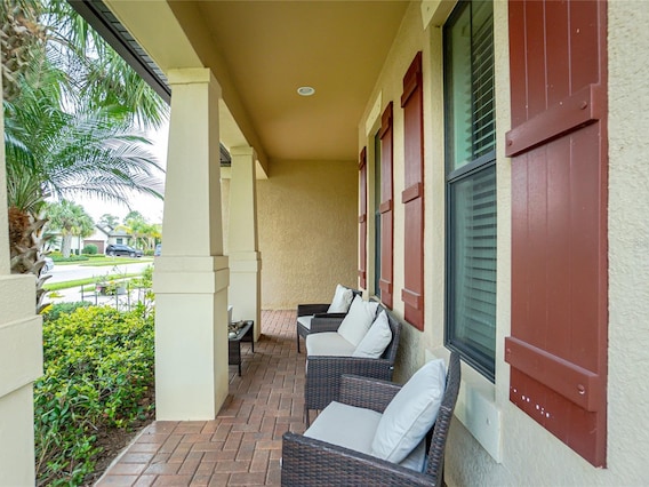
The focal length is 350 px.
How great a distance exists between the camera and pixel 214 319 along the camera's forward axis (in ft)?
8.69

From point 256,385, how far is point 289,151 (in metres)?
4.38

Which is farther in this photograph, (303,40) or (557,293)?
(303,40)

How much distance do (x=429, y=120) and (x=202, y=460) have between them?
2523 mm

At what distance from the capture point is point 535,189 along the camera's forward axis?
44.9 inches

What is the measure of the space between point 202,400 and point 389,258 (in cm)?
192

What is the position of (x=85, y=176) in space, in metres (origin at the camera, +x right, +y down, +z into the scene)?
(-2.64, -0.74, 3.69)

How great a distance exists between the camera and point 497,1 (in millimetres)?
1430

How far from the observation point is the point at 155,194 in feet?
14.3

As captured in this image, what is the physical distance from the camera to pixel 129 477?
6.43 feet

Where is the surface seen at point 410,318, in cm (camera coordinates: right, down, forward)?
(60, 52, 245)

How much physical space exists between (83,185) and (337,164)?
4.69m

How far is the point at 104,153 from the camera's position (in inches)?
147

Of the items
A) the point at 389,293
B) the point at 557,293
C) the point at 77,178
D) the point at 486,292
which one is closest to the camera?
the point at 557,293

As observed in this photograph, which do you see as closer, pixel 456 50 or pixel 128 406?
pixel 456 50

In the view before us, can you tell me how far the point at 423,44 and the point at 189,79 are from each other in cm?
171

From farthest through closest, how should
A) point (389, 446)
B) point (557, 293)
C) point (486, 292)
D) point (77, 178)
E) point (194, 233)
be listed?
1. point (77, 178)
2. point (194, 233)
3. point (486, 292)
4. point (389, 446)
5. point (557, 293)

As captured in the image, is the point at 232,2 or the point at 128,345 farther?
the point at 128,345

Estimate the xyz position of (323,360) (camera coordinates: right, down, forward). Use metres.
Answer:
(-0.01, 0.79, 2.35)

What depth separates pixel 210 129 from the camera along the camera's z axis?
106 inches

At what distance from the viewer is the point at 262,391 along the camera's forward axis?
318cm

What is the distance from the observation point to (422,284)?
2.23 m

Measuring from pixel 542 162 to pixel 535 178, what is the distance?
0.18 feet
